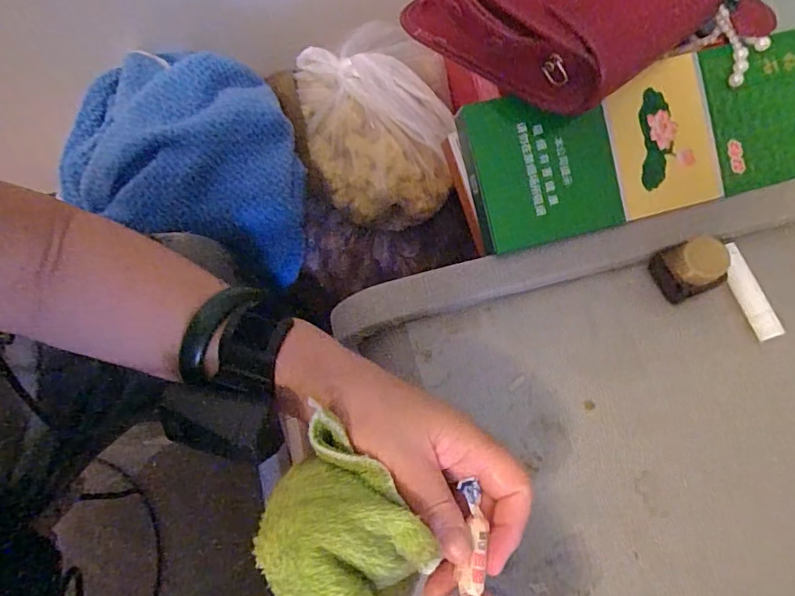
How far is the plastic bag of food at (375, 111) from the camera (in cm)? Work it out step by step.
Edge pixels: (375, 21), (375, 224)
Actual size ~ 21.9 cm
Apparent size = 224 - 21 = 203 px
Focal length ~ 520 px
Distance = focal length * actual size / apparent size = 520 * 21.9 / 203 = 56.1 cm
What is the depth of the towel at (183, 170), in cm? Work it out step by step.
Edge pixels: (62, 149), (305, 247)
Actual size ~ 27.6 cm
Apparent size = sqrt((305 - 62)**2 + (247 - 149)**2) = 262 px
Distance = focal length * actual size / apparent size = 520 * 27.6 / 262 = 54.8 cm
